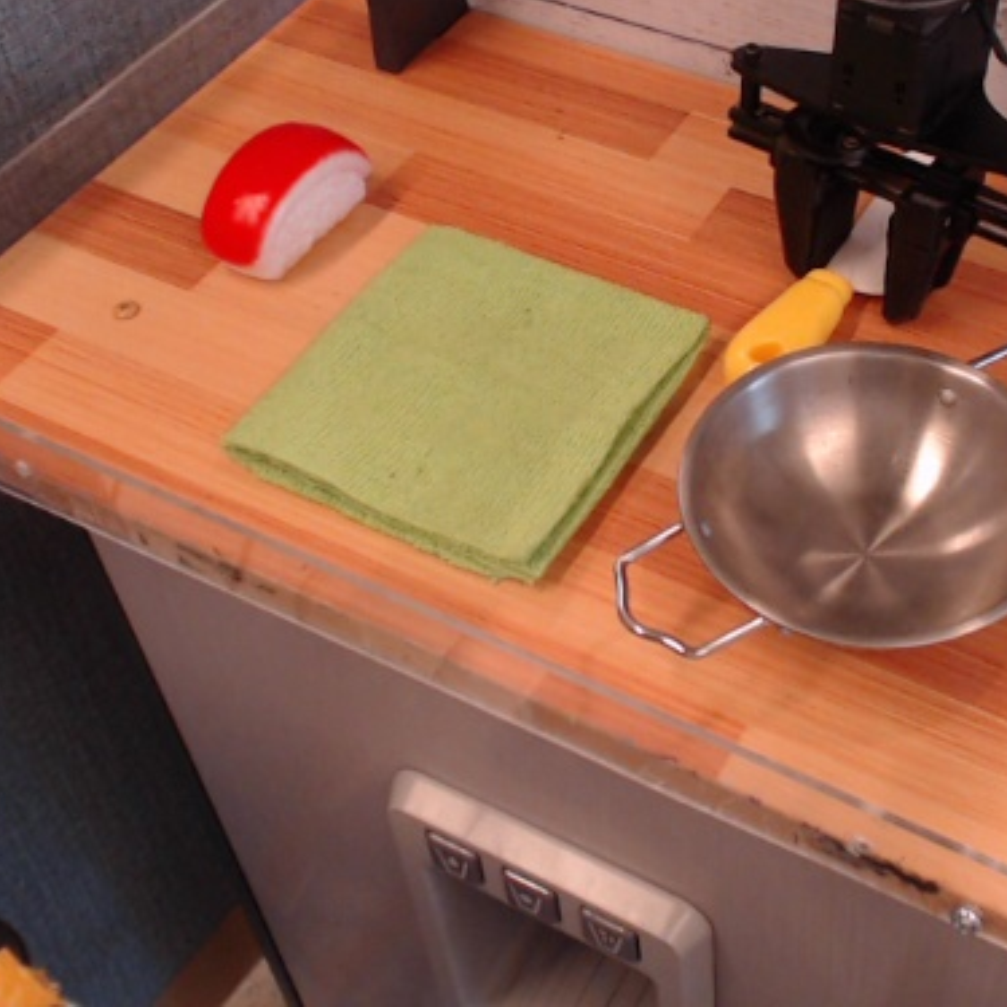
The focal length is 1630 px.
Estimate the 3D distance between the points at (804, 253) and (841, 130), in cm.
3.9
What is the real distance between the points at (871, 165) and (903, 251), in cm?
2.7
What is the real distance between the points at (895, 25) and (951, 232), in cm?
6.3
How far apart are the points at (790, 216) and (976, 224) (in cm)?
5.8
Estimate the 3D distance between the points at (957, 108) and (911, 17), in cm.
4.9
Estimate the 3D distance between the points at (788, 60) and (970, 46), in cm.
5.4
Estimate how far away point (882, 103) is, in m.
0.45
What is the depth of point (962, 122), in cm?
45.8
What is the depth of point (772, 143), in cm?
47.8
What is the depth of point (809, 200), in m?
0.48
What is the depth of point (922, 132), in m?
0.45
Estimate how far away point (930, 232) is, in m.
0.46
